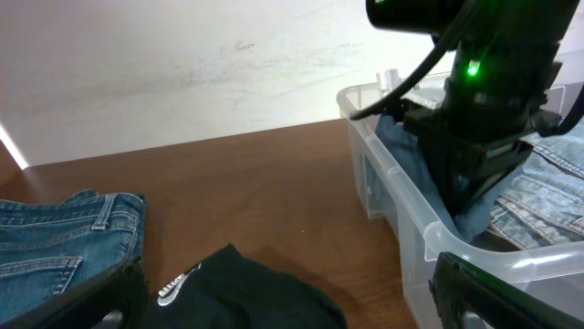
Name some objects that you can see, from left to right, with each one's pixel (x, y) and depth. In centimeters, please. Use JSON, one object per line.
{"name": "light blue denim garment", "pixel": [46, 251], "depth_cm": 31.6}
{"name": "black folded garment", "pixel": [227, 289], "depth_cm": 24.2}
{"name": "light blue denim garment", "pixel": [544, 206], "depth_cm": 28.4}
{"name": "clear plastic bin", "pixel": [554, 275], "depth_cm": 12.6}

